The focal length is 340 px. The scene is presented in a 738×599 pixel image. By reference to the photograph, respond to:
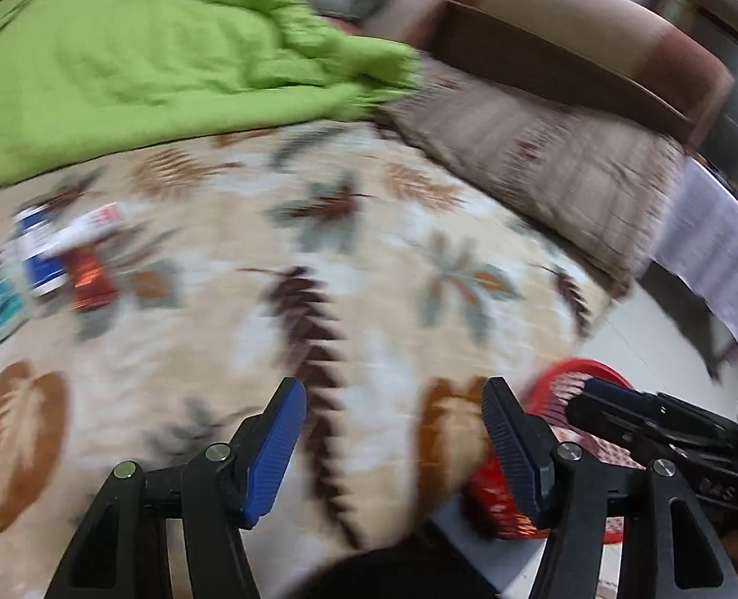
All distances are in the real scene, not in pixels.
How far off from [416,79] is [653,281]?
1.894m

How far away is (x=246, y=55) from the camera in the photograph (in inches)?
19.67

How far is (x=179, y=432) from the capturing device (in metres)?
0.188

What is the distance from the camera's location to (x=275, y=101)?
502mm

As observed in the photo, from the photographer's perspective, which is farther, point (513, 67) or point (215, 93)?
point (513, 67)

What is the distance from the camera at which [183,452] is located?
180mm

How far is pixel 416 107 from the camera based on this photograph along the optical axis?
60.2 cm

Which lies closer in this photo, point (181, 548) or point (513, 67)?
point (181, 548)

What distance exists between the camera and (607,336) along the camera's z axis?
3.569 ft

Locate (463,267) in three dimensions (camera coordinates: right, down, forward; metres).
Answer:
(0.108, -0.037, 0.383)

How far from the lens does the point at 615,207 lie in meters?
0.425

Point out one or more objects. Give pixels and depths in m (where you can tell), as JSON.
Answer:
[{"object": "brown striped pillow", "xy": [554, 164], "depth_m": 0.491}, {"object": "wooden headboard", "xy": [565, 36], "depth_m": 0.472}, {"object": "leaf-patterned bedspread", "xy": [342, 236], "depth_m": 0.362}, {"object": "crumpled green blanket", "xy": [147, 53]}]

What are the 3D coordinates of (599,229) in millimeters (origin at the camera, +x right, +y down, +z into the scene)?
(353, -109, 433)

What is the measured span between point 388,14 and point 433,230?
760 millimetres

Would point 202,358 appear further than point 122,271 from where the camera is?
No

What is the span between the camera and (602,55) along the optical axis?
432 mm

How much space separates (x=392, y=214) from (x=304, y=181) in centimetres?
12.7

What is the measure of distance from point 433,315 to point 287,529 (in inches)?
8.81
